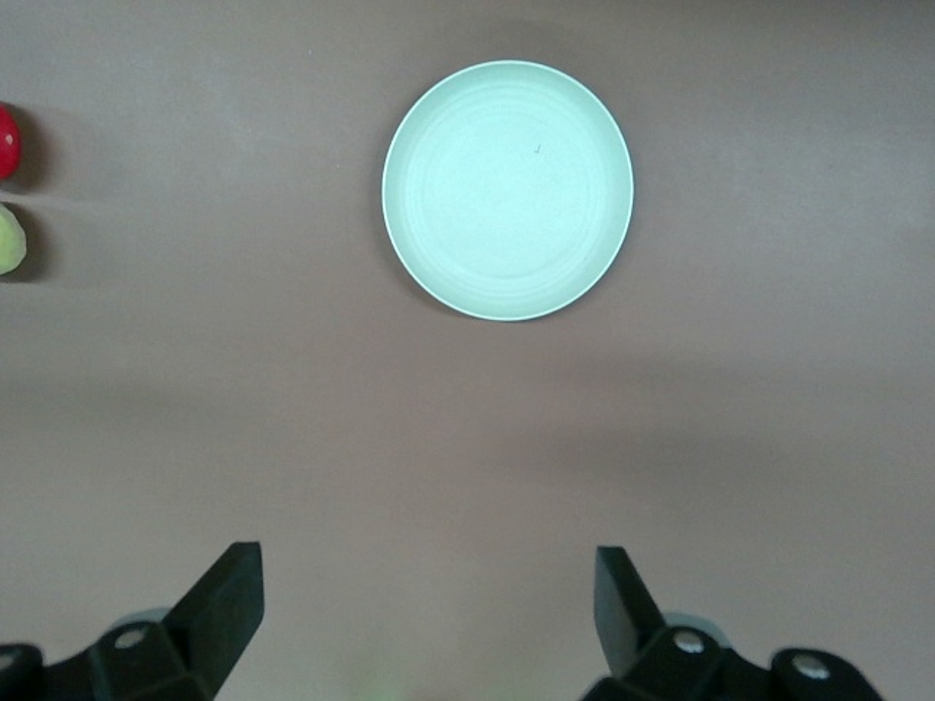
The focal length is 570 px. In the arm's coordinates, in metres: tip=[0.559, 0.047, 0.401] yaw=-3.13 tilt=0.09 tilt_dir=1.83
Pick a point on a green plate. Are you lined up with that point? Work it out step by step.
Green plate: at (507, 174)
Going straight down, the gripper lands at: (446, 331)
Gap right in the image ≈ 0.060 m
Gap up in the image ≈ 0.147 m
Image right, in the arm's axes = (cos(yaw), sin(yaw)) = (cos(-3.13), sin(-3.13)) = (-1.000, -0.012)
Image up, in the arm's axes = (-sin(yaw), cos(yaw)) = (0.012, -1.000)
Move = gap right * image right + gap up * image up = 0.060 * (-1.000, -0.012) + 0.147 * (0.012, -1.000) = (-0.058, -0.148) m
Goal = tip + move = (0.559, 0.047) + (-0.058, -0.148) = (0.501, -0.101) m
Length of the move = sqrt((-0.058)^2 + (-0.148)^2) = 0.159 m
Lined up (within 0.02 m)? 0.159 >= 0.02, so no
